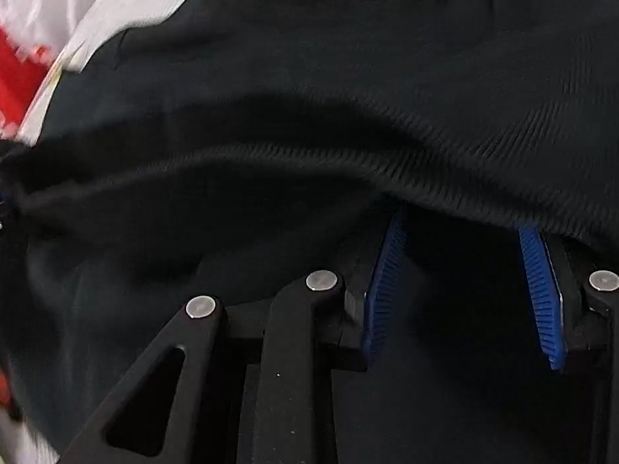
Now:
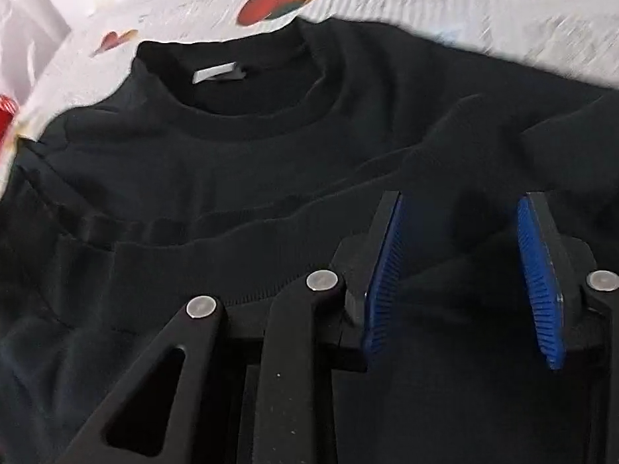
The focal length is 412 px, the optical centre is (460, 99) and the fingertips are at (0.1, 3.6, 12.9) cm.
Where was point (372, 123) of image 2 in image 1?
[471, 13]
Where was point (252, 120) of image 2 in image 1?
[339, 14]
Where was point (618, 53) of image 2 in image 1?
out of view
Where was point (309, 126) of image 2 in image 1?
[402, 15]
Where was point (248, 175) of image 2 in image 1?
[339, 60]
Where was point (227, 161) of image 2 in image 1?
[311, 52]
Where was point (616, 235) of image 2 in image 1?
out of view
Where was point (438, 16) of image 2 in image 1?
out of view
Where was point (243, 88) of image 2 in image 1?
out of view
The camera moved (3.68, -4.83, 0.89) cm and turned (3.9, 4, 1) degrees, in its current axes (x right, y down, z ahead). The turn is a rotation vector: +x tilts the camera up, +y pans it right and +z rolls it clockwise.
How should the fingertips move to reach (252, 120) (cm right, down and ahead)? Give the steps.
Same point in image 1: (339, 14)
Lens distortion: too large to triangulate
Estimated depth ≈ 22.6 cm
Right of the camera ≈ -12.5 cm
Down from the camera ≈ 1.2 cm
Offset = (right, down, depth) − fingertips = (-12.5, 1.2, 22.6) − (0.1, 3.6, 12.9) = (-12.6, -2.4, 9.7) cm
Between the fingers? no
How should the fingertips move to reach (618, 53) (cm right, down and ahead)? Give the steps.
Same point in image 1: out of view, so can't triangulate
Estimated depth ≈ 25.2 cm
Right of the camera ≈ 10.2 cm
Down from the camera ≈ -3.0 cm
Offset = (right, down, depth) − fingertips = (10.2, -3.0, 25.2) − (0.1, 3.6, 12.9) = (10.1, -6.6, 12.3) cm
Between the fingers? no
